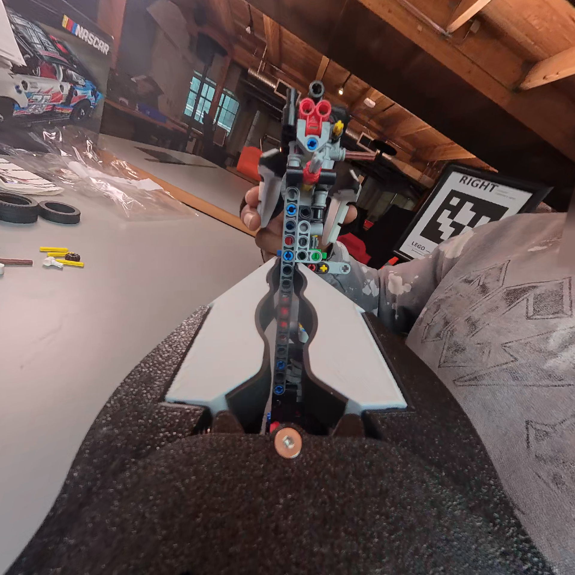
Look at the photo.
Looking at this photo, what's the depth of the spot at pixel [521, 146]? I need it in millimetres.
3635 mm
Which of the two, the grey table at [93, 311] or the half-built multicoloured lego chassis at [295, 236], is further from the camera?
the grey table
I want to know how far the spot at pixel [462, 16] is from the half-built multicoloured lego chassis at [295, 236]. I need it in millimetres.
4248 mm
Camera-to-spot at pixel [47, 245] range? I need it in millimetres.
283 mm
How far is it from the spot at pixel [114, 218] over to the grey table at [93, 311]? I need it in millimetres.
248 mm
From this vantage point, how far off is the spot at pixel [114, 218]? I need it in millimetres.
411 mm
is the camera less than 520 mm away from the spot at pixel [66, 289]
(yes/no)
yes
Which one's nearer, the spot at pixel [353, 393] or the spot at pixel [405, 19]?
the spot at pixel [353, 393]
